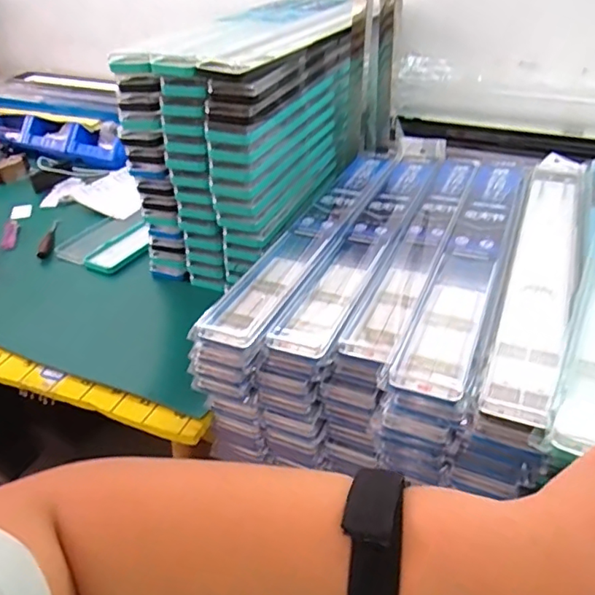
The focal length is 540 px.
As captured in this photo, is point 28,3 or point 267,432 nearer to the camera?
point 267,432

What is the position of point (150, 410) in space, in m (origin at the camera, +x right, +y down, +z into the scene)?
(-0.146, 0.113, 0.534)

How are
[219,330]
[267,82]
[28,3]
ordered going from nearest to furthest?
1. [219,330]
2. [267,82]
3. [28,3]

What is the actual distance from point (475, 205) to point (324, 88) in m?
0.290

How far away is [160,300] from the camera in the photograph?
0.755m

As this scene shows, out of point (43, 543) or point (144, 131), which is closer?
point (43, 543)

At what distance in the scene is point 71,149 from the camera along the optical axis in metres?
1.112

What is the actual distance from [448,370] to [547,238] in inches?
10.39

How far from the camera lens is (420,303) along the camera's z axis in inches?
19.14

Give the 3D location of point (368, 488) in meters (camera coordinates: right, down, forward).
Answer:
(0.033, 0.088, 0.245)

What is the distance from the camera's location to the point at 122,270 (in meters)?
0.773

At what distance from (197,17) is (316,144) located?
713 mm

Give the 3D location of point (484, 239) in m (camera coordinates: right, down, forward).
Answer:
(0.187, -0.058, 0.535)

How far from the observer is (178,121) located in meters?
0.604

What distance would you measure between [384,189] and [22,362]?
480mm

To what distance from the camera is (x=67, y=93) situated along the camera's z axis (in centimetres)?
121.1

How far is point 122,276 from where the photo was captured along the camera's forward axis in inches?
30.42

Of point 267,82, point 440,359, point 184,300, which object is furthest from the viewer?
point 184,300

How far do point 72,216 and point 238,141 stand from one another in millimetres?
497

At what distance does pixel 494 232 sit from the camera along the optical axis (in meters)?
0.550

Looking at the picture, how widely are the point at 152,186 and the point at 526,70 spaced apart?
1.906ft

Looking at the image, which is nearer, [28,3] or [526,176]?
[526,176]

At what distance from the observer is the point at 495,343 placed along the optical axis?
0.433 metres
